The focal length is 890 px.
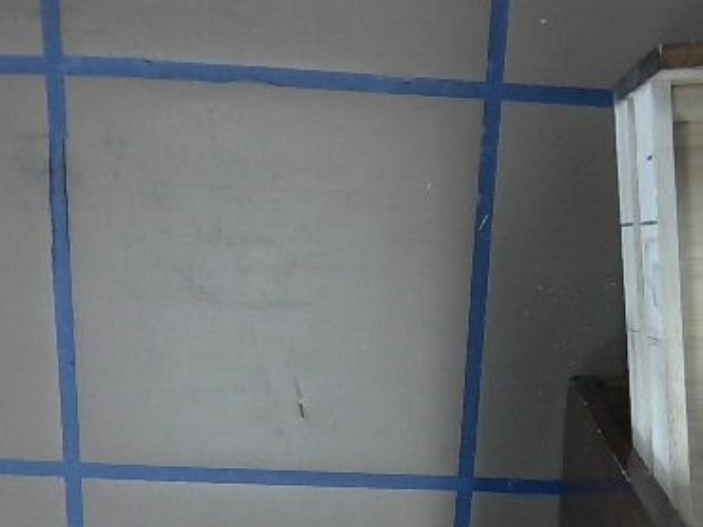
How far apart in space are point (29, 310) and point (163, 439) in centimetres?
10.6

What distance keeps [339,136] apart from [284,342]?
124 mm

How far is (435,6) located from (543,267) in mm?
157

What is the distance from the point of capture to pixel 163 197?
51.9 cm

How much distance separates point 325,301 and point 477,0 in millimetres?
188

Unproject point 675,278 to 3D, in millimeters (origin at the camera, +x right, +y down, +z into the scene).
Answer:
(130, 6, 344)

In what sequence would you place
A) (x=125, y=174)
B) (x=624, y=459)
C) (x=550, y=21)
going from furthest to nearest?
(x=125, y=174) → (x=550, y=21) → (x=624, y=459)

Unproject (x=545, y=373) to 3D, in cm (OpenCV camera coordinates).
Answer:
(11.6, 6.5, 51.8)

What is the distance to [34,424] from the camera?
0.55 metres

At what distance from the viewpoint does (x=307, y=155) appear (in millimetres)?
509

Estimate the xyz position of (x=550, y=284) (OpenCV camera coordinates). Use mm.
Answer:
(116, 12, 510)

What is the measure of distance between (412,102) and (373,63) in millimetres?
30

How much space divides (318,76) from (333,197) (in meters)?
0.07

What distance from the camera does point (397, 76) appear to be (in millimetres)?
498

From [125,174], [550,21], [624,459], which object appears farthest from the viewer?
[125,174]

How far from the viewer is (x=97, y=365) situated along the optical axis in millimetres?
539

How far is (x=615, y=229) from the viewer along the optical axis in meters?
0.50

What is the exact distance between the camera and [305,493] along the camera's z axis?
1.779ft

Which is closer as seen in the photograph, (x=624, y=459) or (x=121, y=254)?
(x=624, y=459)

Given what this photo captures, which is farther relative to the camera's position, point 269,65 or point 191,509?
point 191,509

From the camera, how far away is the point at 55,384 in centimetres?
54.2

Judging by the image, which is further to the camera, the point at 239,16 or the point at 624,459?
the point at 239,16

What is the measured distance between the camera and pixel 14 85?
51.5 centimetres
